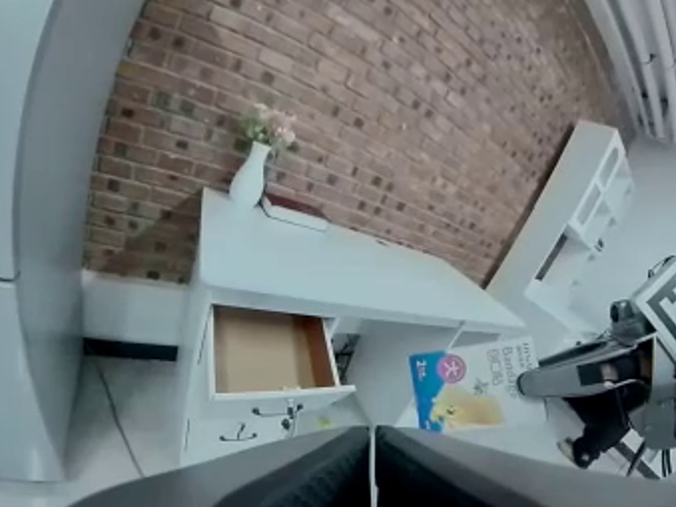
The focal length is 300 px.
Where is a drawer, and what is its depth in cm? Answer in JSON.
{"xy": [268, 362], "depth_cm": 74.8}
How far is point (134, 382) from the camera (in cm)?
100.0
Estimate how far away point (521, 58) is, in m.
1.330
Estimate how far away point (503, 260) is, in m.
2.130
